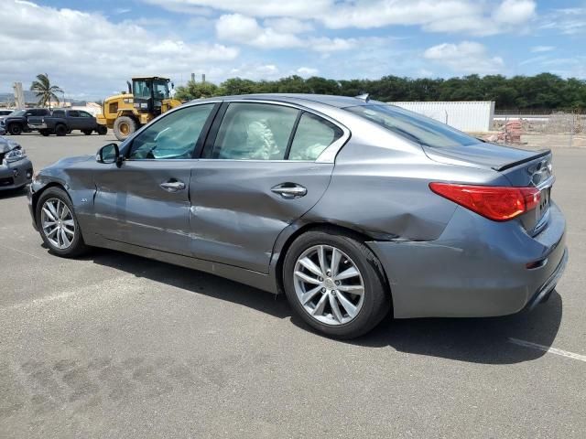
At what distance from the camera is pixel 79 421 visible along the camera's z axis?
262cm

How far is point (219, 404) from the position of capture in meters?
2.76

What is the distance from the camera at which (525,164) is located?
3219mm

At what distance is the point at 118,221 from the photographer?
15.2ft

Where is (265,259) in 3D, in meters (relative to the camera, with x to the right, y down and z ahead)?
(-0.19, 0.29, 3.68)

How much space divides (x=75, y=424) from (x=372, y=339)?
188 cm

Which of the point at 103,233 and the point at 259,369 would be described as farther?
the point at 103,233

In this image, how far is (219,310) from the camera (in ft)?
13.1

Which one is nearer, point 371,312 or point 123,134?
point 371,312

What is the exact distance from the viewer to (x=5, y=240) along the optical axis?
20.1 feet

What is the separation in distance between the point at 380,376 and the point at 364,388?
0.17m

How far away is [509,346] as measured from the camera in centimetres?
336

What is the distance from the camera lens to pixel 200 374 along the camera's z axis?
10.0 feet

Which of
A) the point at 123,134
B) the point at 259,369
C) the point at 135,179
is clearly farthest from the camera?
the point at 123,134

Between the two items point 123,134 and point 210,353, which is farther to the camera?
point 123,134

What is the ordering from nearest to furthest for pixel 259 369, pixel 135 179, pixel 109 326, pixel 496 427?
pixel 496 427
pixel 259 369
pixel 109 326
pixel 135 179

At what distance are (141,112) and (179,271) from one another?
2194 cm

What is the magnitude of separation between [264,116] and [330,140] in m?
0.68

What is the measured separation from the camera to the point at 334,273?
134 inches

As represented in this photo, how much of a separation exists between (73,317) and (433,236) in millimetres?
2707

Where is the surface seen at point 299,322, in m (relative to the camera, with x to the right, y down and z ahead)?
(0.05, 0.76, 3.80)

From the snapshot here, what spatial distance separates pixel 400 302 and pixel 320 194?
85 centimetres

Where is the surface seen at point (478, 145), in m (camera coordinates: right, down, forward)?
(1.36, -0.54, 3.78)
